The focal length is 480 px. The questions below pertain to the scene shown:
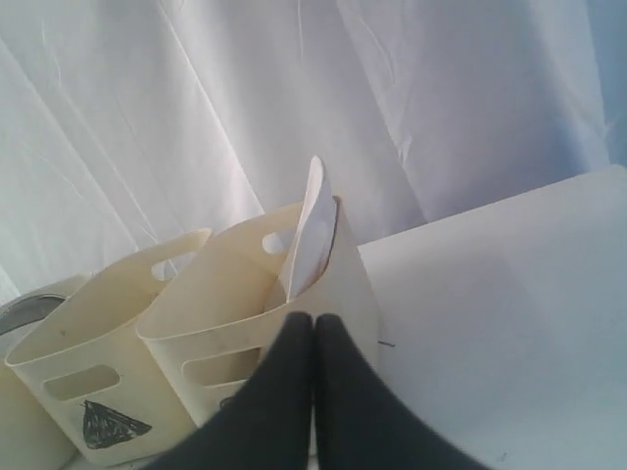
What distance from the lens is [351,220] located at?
2.613 ft

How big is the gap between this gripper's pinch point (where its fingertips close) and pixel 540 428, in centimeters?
28.6

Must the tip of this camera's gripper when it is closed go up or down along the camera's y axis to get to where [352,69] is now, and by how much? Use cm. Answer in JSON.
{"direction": "up", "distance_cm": 24.6}

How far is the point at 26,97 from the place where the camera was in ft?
2.580

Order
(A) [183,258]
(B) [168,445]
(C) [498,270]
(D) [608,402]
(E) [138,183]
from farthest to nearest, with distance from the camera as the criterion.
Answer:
(E) [138,183], (A) [183,258], (C) [498,270], (B) [168,445], (D) [608,402]

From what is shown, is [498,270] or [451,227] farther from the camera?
[451,227]

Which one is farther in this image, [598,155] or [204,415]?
[598,155]

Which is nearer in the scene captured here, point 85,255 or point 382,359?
point 382,359

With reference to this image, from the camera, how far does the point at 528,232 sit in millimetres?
573

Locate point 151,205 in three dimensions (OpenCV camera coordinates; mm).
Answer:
(-280, -19, 843)

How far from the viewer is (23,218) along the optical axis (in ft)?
2.910

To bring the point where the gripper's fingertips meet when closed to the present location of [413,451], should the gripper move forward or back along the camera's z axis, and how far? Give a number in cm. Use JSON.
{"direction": "back", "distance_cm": 5.7}

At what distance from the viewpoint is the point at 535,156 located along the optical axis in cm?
71.8

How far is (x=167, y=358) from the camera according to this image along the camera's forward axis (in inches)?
14.27

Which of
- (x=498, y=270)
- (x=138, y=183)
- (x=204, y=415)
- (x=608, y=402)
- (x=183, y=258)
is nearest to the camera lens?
(x=608, y=402)

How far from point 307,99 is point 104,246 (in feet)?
1.527

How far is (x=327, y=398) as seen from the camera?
79 mm

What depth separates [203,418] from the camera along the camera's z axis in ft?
1.265

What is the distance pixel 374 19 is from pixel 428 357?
46.4 centimetres

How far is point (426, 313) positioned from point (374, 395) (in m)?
0.446

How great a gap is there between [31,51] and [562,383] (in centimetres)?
82.3

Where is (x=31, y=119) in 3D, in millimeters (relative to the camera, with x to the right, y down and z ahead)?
(-462, -159, 803)

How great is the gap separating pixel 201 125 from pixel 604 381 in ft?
2.073

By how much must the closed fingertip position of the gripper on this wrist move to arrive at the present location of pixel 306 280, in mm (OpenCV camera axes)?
(-4, 14, 223)

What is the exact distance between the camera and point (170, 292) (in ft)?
1.449

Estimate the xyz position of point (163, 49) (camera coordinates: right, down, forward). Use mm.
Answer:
(-224, -250, 730)

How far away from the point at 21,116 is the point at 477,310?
763mm
